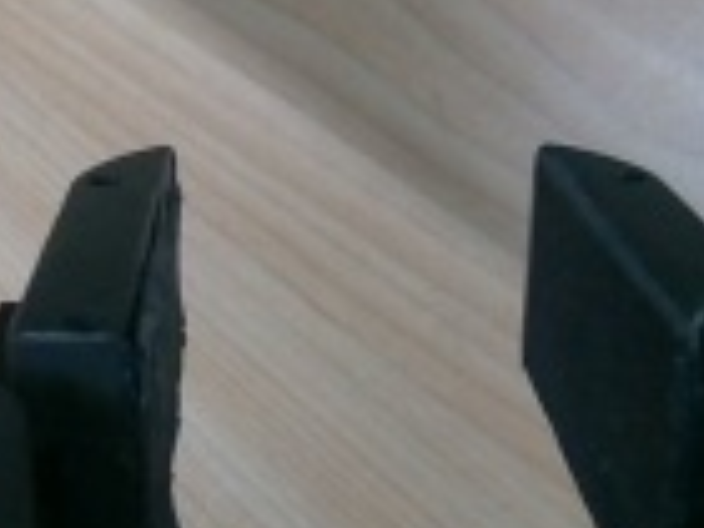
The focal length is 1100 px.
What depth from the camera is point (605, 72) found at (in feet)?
0.730

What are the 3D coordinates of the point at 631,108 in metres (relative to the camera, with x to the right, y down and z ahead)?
(0.055, -0.032, 0.222)

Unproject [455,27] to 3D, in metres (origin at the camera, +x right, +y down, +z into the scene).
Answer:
(0.021, -0.049, 0.223)

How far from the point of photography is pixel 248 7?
221 millimetres

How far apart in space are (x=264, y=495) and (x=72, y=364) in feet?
0.482

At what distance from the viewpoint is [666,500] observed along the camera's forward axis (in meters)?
0.076

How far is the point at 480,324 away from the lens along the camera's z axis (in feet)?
0.713

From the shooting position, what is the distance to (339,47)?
22.1cm

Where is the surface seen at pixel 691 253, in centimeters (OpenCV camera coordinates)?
(2.4, -0.1, 8.1)

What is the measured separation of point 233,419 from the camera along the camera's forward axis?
21.4 cm

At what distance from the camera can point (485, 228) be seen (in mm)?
219

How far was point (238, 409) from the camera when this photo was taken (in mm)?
214

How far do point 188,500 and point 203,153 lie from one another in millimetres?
68

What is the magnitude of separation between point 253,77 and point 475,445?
0.276 feet

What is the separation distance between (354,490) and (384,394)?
0.062ft

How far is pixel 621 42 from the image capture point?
0.732 feet

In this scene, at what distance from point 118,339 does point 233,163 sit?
15.0 cm

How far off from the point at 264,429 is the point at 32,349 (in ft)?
0.479
